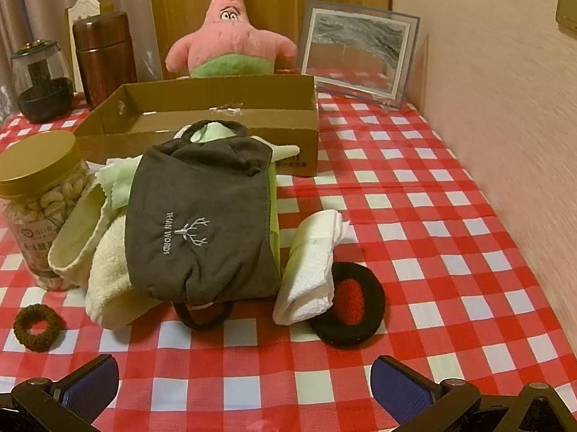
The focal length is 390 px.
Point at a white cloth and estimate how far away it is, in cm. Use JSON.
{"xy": [307, 287], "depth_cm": 28.4}
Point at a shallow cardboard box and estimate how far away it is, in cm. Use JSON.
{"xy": [143, 115], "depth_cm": 64.5}
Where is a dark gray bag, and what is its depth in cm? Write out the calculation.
Position in the image: (198, 217)
Edges: (125, 230), (269, 220)
Span in pixels = sqrt((269 - 125)^2 + (230 - 220)^2) = 144 px
Actual span: about 11.0 cm
Distance from the camera = focal length * actual span / span in pixels = 390 * 11.0 / 144 = 29.8 cm
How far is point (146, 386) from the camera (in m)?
0.29
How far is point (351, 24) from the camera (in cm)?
57.2
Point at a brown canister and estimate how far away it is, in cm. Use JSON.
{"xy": [100, 38], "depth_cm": 58.0}
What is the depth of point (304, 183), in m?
0.46
